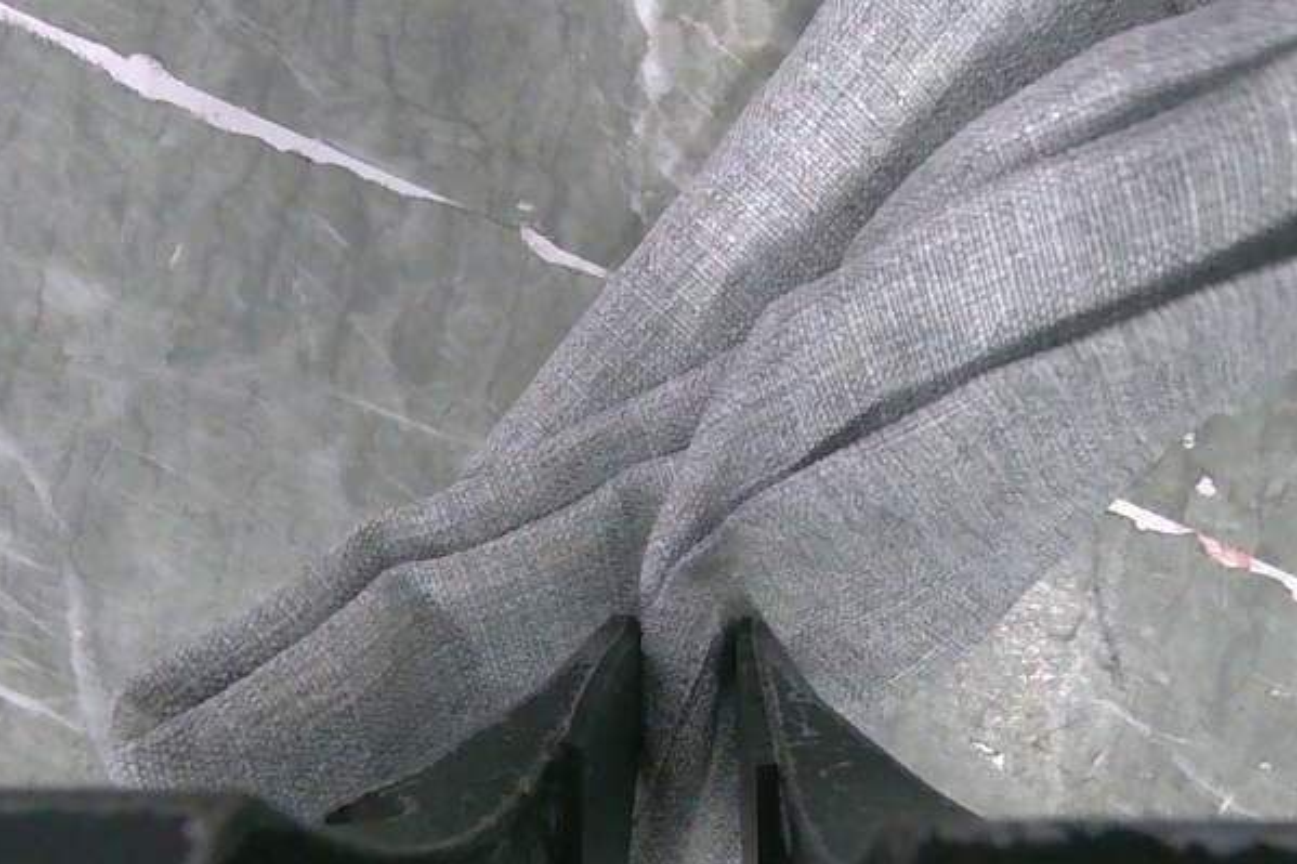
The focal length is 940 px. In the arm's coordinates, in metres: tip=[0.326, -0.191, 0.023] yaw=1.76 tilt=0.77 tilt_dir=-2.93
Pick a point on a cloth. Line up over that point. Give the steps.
Cloth: at (1049, 211)
Going straight down, the gripper lands at: (686, 635)
Offset right in the picture ≈ 0.049 m
Offset up in the picture ≈ 0.063 m
Picture right, in the arm's axes = (cos(yaw), sin(yaw)) = (cos(1.76), sin(1.76)) = (-0.188, 0.982)
Picture up, in the arm's axes = (-sin(yaw), cos(yaw)) = (-0.982, -0.188)
Move = offset right × picture right + offset up × picture up = 0.049 × (-0.188, 0.982) + 0.063 × (-0.982, -0.188) = (-0.071, 0.036) m
Goal = tip + move = (0.326, -0.191) + (-0.071, 0.036) = (0.255, -0.155) m
Length of the move = √((-0.071)² + 0.036²) = 0.080 m
Already lined up (within 0.02 m)? 0.080 ≥ 0.02, so no
